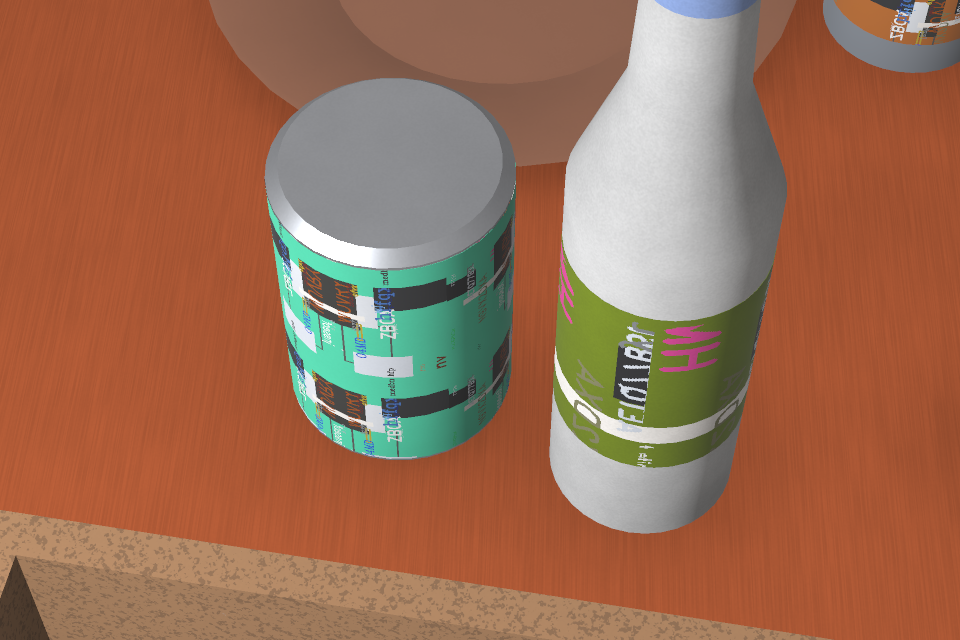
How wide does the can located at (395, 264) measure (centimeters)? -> 7.1 centimeters
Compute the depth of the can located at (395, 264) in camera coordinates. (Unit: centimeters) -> 53.4 centimeters
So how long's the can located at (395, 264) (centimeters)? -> 12.6 centimeters
